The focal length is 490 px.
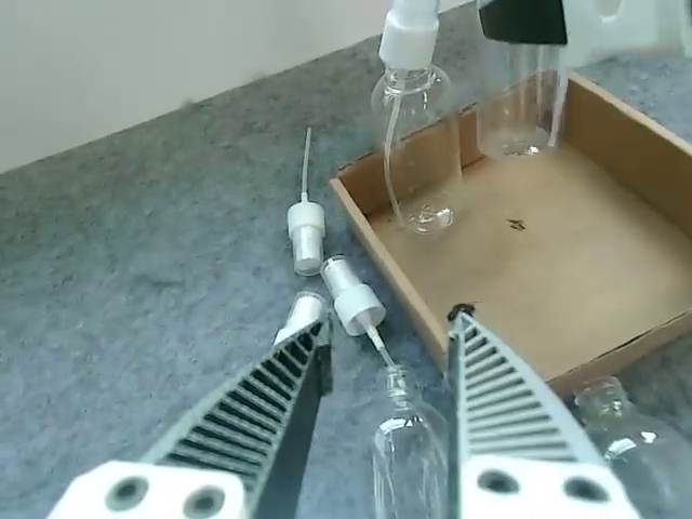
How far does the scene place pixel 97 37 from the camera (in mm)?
371

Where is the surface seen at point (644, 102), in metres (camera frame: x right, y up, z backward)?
(0.191, 0.100, -0.312)

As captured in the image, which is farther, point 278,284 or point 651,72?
point 651,72

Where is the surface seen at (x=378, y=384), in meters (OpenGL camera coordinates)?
(0.017, -0.062, -0.239)

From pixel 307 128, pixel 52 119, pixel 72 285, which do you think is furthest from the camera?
pixel 52 119

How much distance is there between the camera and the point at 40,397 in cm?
27.8

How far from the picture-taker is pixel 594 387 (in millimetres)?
209

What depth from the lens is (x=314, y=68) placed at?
0.42m

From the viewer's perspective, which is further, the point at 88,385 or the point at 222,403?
the point at 88,385

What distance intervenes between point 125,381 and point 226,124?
0.716ft

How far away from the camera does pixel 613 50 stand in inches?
5.88

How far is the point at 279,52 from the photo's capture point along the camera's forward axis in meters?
0.42

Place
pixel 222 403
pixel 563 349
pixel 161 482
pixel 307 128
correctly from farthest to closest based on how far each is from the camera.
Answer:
pixel 307 128 → pixel 563 349 → pixel 222 403 → pixel 161 482

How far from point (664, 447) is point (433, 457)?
0.09 metres

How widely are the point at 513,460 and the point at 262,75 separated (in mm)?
409

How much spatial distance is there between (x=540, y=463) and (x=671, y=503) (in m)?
0.16

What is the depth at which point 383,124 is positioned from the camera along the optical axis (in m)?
0.23

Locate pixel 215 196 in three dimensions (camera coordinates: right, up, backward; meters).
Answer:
(-0.092, 0.044, -0.349)

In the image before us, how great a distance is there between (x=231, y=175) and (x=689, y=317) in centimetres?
28.7

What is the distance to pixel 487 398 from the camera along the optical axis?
97 mm

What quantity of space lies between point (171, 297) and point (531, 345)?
8.17 inches

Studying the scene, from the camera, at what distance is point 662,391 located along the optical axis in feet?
0.69

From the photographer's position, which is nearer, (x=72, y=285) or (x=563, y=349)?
(x=563, y=349)
